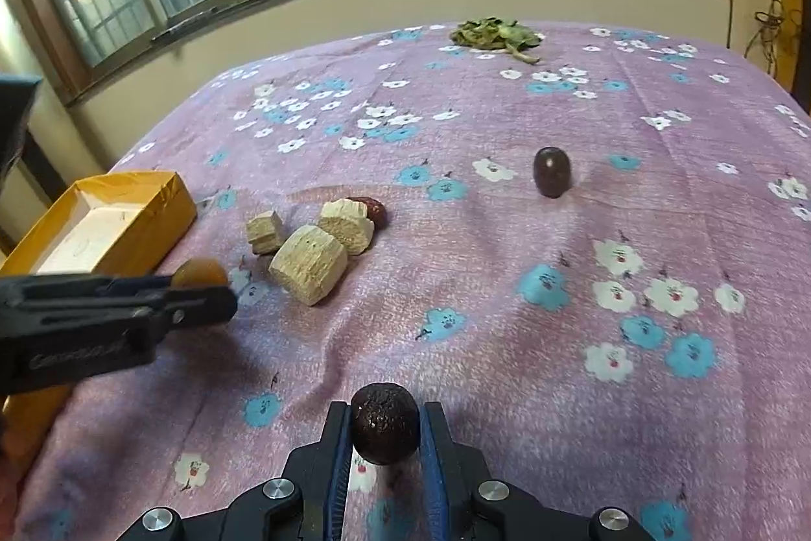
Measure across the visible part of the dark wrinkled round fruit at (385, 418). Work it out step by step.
Real size ≈ 2.5 cm
Opposite edges: (385, 383), (385, 464)
Size in the image = 464 − 383 = 81 px
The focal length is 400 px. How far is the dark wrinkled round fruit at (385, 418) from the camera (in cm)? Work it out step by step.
Distance from the camera = focal length × real size ÷ size in the image = 400 × 2.5 ÷ 81 = 12.3 cm
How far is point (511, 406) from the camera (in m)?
0.141
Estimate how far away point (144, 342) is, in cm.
11.3
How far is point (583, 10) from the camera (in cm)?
77.6
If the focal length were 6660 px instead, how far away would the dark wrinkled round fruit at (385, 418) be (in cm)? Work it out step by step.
Distance from the camera = focal length × real size ÷ size in the image = 6660 × 2.5 ÷ 81 = 205.6 cm
